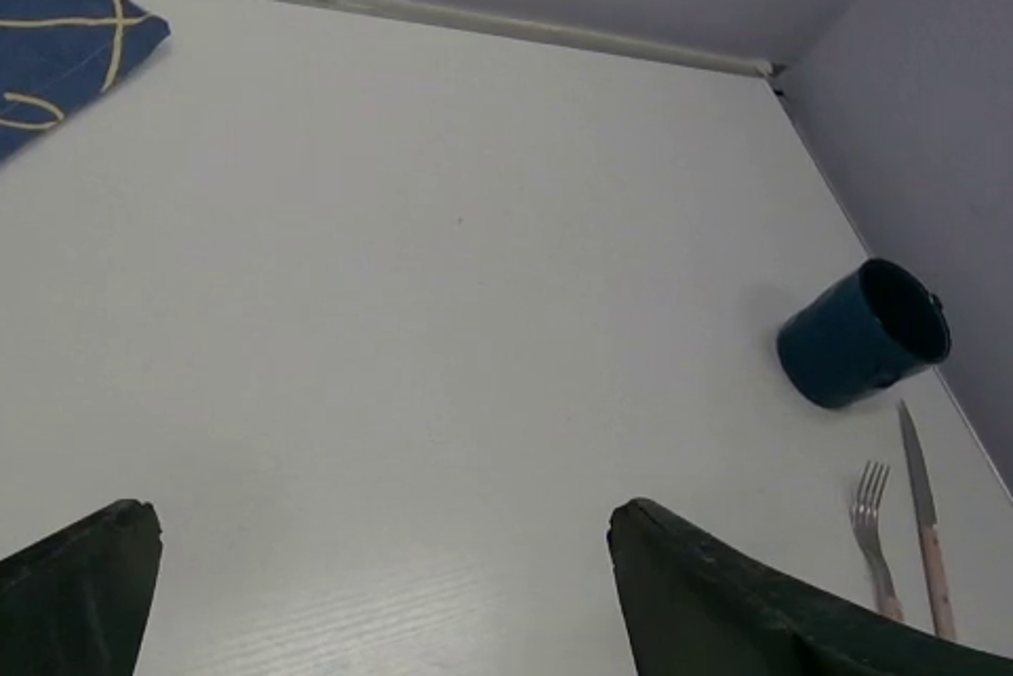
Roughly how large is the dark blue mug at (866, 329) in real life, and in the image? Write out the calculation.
True size: about 11.9 cm
Opposite edges: (784, 369), (934, 297)
Size in the image = sqrt((934 - 784)^2 + (369 - 297)^2) = 166 px
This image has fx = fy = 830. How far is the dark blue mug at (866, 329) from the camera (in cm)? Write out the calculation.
Depth = focal length * true size / size in the image = 830 * 11.9 / 166 = 59.5 cm
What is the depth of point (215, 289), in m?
0.443
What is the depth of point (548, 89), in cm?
66.9
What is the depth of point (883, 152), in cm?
80.9
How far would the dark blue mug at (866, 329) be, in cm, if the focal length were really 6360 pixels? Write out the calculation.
Depth = focal length * true size / size in the image = 6360 * 11.9 / 166 = 455.9 cm
